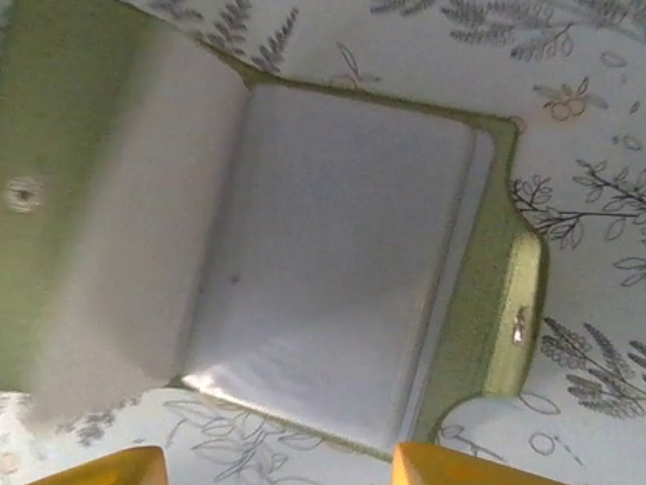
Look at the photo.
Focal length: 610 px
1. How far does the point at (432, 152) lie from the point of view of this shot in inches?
7.0 inches
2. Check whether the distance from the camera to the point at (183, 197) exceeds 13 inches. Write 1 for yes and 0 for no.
0
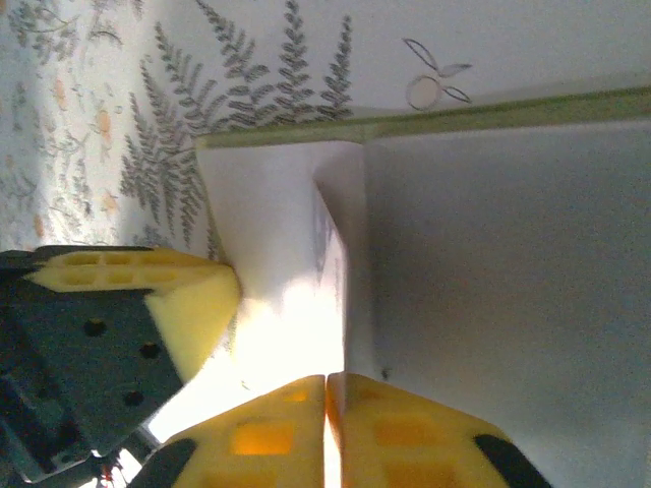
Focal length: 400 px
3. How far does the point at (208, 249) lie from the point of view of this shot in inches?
6.6 inches
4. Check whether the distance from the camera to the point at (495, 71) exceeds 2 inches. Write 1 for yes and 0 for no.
1
